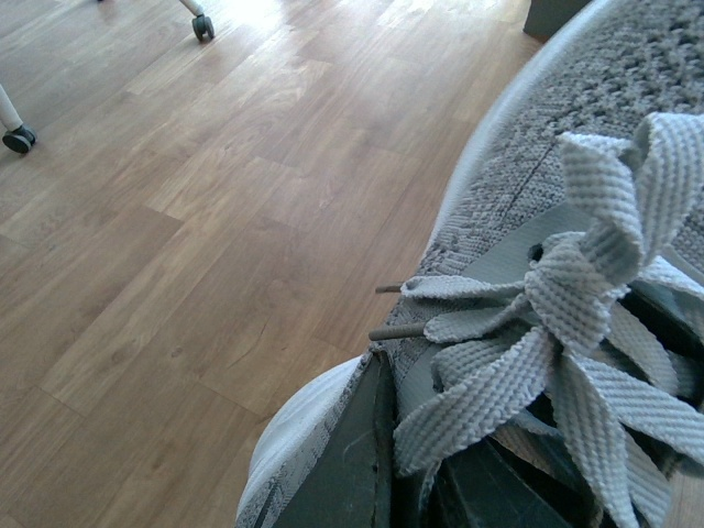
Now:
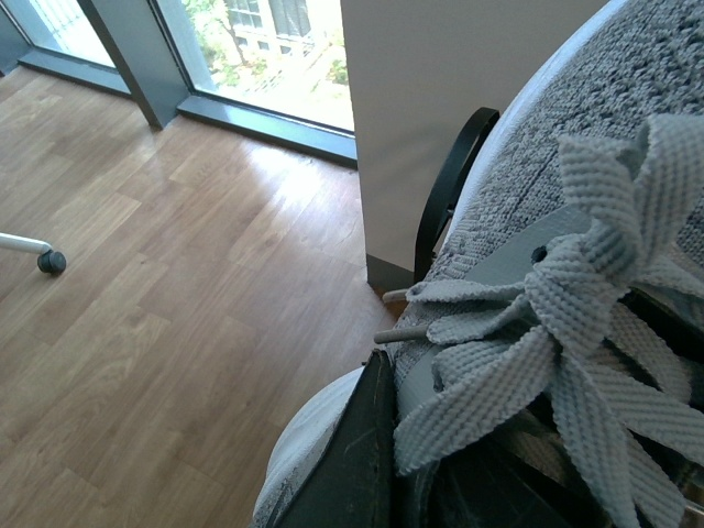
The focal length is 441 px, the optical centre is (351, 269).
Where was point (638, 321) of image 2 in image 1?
on the gripper
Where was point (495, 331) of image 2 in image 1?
on the gripper
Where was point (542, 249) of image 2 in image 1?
on the gripper
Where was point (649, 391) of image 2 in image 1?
on the gripper
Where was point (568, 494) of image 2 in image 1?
on the gripper
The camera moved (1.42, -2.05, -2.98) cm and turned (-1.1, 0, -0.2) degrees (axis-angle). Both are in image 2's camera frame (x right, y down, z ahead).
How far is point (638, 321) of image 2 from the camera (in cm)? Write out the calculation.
In image 1: it moves with the camera, so can't triangulate
Estimated depth ≈ 7.8 cm
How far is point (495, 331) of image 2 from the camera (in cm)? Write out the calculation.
In image 1: it moves with the camera, so can't triangulate
Estimated depth ≈ 7.5 cm
